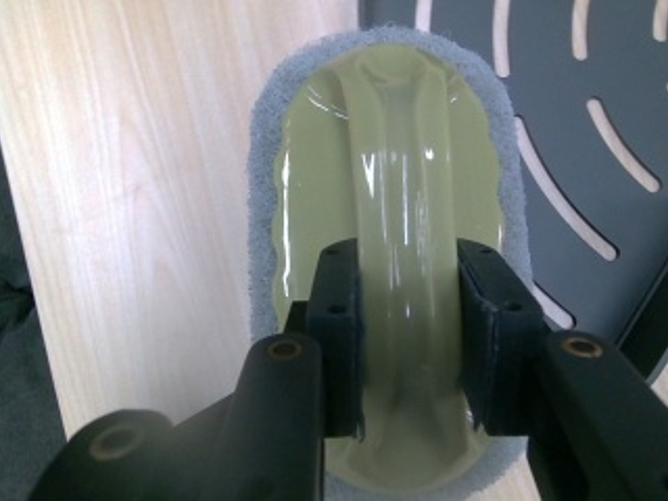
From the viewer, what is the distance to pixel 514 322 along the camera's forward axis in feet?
0.24

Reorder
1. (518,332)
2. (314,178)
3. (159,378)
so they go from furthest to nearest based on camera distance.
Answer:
1. (159,378)
2. (314,178)
3. (518,332)

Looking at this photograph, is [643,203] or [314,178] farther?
[643,203]

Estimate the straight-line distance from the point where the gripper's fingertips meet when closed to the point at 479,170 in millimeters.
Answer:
37

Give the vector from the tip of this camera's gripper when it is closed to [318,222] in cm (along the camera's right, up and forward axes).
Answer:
(-2.0, 1.4, 0.7)

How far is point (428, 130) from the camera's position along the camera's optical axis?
9.6 cm

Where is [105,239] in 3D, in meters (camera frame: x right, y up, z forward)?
(-0.122, 0.006, 0.251)

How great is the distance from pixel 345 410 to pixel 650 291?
20.1 centimetres

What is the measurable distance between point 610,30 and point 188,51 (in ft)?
0.73

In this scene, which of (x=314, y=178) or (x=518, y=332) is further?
(x=314, y=178)

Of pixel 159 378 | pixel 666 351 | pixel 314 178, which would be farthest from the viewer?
pixel 159 378

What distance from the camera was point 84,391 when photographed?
0.818ft

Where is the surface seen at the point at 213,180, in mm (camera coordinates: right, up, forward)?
(-63, 37, 245)

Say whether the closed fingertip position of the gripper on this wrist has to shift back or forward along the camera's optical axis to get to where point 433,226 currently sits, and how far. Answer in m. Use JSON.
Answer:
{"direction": "back", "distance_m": 0.020}

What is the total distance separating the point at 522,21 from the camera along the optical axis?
8.94 inches

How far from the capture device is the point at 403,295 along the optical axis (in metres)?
0.09

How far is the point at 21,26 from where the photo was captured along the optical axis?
0.26 meters

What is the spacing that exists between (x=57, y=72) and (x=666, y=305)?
333mm

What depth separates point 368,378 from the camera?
91 mm

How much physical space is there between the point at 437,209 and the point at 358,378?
37 mm

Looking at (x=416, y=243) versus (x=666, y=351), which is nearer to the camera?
(x=416, y=243)

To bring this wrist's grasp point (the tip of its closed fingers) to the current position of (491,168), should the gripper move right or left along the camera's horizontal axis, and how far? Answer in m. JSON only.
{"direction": "right", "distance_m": 0.026}

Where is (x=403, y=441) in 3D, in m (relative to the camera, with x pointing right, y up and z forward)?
(0.014, -0.039, 0.092)

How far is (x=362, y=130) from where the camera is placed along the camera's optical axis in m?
0.10

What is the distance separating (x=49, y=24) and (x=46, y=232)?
116mm

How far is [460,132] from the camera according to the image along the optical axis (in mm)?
120
